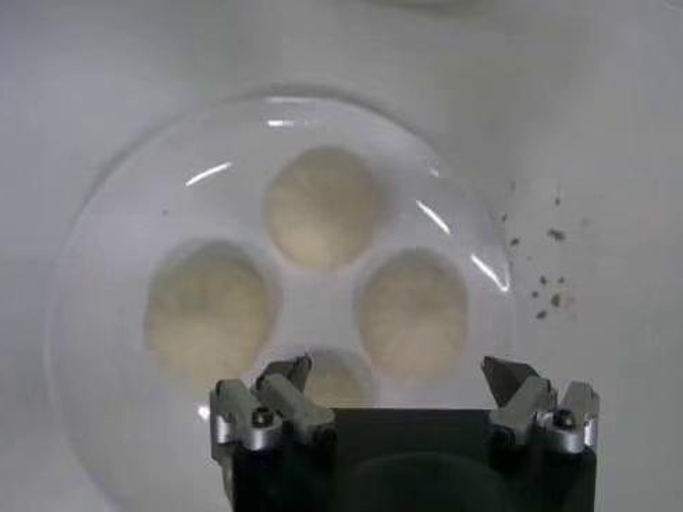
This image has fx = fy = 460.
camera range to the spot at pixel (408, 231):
35.0 centimeters
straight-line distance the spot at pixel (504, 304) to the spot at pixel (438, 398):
9.0 centimeters
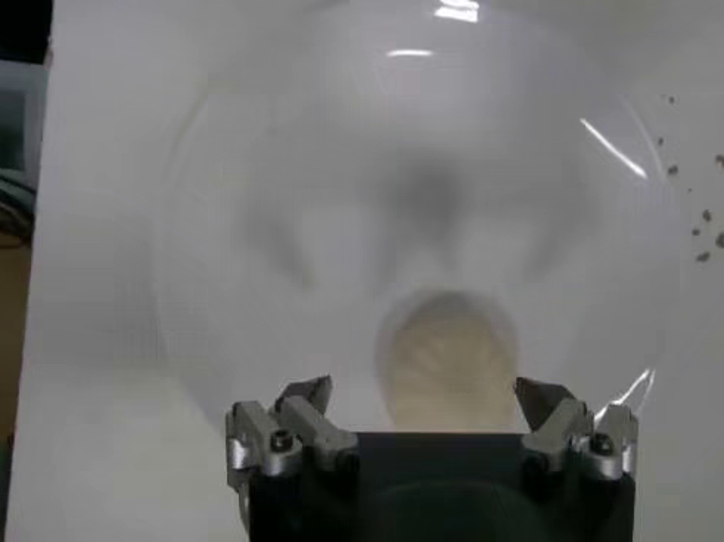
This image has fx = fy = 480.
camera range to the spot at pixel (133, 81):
30.5 centimeters
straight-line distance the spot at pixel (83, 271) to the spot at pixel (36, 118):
63.0 centimeters
